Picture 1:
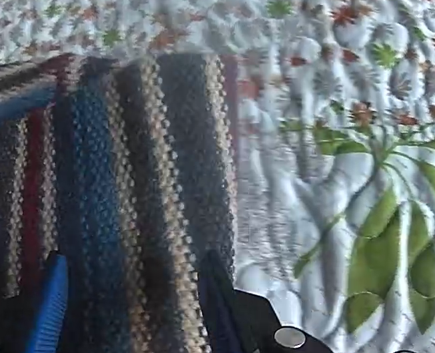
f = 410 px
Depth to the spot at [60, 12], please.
The estimated depth of the spot at [60, 12] from the camera is 250 millimetres.
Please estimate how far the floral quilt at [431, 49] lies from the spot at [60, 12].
The Euclidean distance from the floral quilt at [431, 49] to the spot at [60, 12] measures 232 millimetres.
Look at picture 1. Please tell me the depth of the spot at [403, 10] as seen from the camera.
Looking through the camera, the spot at [403, 10] is about 182 millimetres away.
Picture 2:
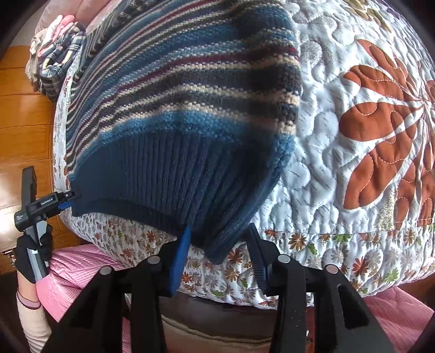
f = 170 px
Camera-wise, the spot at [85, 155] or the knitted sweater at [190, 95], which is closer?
Of the spot at [85, 155] and the knitted sweater at [190, 95], the one in front from the camera's view is the knitted sweater at [190, 95].
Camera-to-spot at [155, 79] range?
The estimated depth of the spot at [155, 79] from the camera is 144 millimetres.
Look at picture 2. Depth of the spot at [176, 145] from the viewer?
The scene depth at the spot at [176, 145] is 136 millimetres.
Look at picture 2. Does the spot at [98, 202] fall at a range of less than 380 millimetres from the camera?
Yes
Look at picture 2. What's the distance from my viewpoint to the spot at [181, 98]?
From the look of it, the spot at [181, 98] is 127 millimetres from the camera.
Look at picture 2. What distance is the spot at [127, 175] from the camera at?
From the look of it, the spot at [127, 175] is 171 millimetres from the camera.
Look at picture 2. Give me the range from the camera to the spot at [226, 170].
The distance between the camera and the spot at [226, 170] comes out to 120 millimetres.
